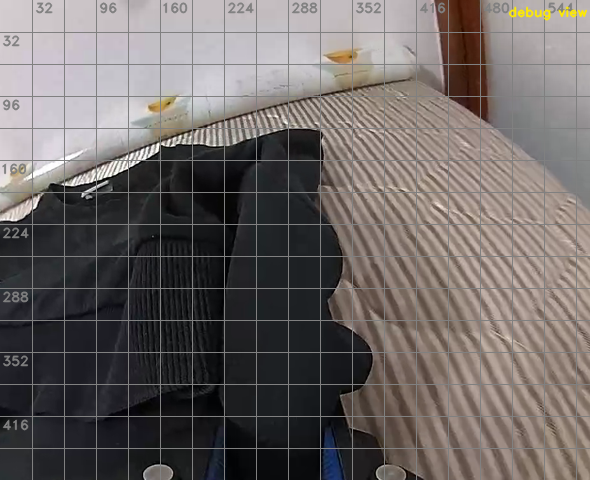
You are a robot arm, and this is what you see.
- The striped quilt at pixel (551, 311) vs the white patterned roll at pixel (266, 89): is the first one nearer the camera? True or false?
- true
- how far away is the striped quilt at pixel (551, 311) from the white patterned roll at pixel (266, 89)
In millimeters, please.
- 407 millimetres
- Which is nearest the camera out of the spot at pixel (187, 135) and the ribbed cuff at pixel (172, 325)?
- The nearer one is the ribbed cuff at pixel (172, 325).
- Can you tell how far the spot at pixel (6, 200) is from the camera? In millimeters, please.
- Roughly 457 millimetres.
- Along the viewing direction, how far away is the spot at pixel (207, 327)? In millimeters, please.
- About 108 millimetres from the camera.
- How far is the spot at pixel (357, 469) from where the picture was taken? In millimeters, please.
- The camera is 74 millimetres from the spot at pixel (357, 469).
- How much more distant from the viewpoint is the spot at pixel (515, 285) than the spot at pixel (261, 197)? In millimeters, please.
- The gap is 47 millimetres.
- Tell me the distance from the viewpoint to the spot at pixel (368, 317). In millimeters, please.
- Depth: 184 millimetres.
